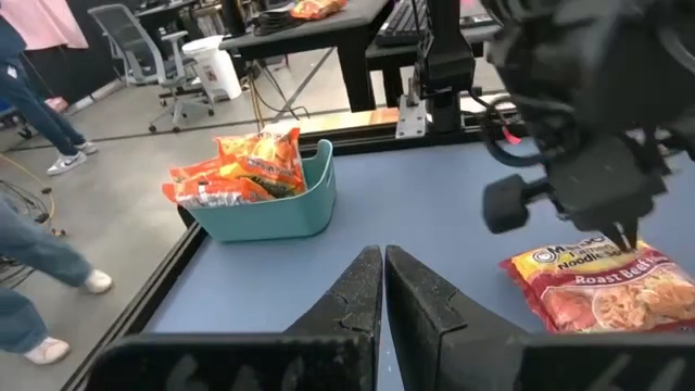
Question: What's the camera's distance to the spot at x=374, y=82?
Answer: 1.070 metres

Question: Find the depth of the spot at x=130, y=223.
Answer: 2.265 metres

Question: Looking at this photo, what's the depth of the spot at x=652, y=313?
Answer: 0.271 metres

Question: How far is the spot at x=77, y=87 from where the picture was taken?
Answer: 4.482 metres

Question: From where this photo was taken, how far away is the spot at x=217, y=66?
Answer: 3.563 metres

